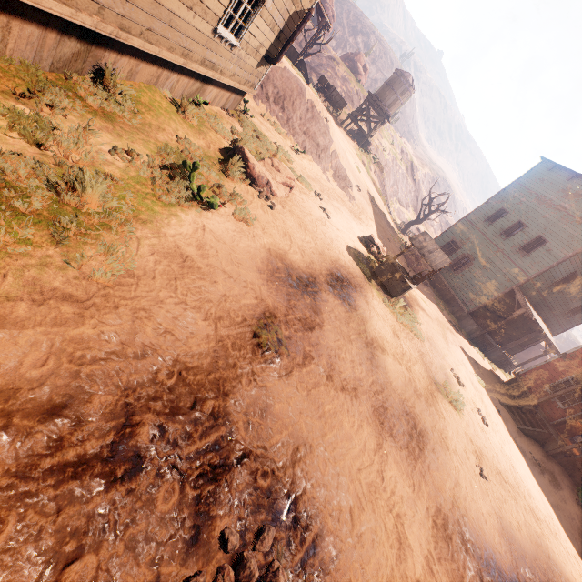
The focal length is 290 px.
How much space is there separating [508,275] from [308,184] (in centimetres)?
1556

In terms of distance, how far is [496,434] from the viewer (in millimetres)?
9922

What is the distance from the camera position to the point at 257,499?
2.74 meters

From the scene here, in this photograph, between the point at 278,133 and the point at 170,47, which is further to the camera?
the point at 278,133

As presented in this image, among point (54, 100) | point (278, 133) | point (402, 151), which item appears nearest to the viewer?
point (54, 100)

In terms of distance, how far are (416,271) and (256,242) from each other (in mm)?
17488

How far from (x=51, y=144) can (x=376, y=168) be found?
32.0 metres

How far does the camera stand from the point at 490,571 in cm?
462

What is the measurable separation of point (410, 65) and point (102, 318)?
104 m

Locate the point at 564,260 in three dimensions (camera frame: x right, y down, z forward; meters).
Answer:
(16.23, -1.81, 17.28)

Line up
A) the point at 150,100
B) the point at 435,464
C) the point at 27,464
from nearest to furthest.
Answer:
1. the point at 27,464
2. the point at 435,464
3. the point at 150,100

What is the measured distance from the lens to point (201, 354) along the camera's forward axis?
10.7 feet

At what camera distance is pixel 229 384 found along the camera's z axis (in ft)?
10.8

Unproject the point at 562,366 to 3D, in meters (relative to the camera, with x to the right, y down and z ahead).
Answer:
(14.93, 4.18, 16.00)

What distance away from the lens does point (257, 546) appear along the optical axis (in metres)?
2.44

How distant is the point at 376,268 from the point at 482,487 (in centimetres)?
734

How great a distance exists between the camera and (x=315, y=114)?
16.6 metres

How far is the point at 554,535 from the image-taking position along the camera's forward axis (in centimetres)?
789

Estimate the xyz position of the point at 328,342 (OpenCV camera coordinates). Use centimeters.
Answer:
(71, 97, 550)

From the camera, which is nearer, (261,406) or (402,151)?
(261,406)

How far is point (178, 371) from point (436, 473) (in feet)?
16.6

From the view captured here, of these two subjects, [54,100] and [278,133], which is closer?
[54,100]

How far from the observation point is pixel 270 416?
3.44 meters
